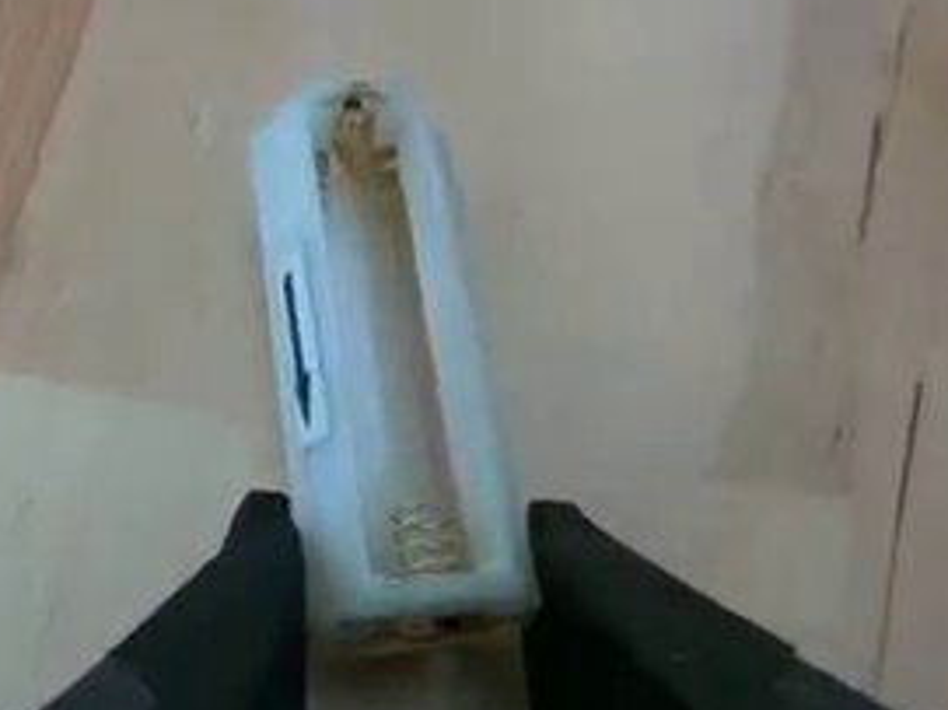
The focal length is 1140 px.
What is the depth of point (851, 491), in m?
0.116
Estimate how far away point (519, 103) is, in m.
0.134
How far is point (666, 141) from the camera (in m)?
0.132
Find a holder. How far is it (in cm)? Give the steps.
Position in the image: (383, 368)
Edges: (337, 81), (430, 639)
Span in the image = √((430 - 337)² + (639 - 81)²) = 566 px
Actual span ≈ 5.5 cm
Distance = focal length · actual span / span in the image = 1140 · 5.5 / 566 = 11.1 cm
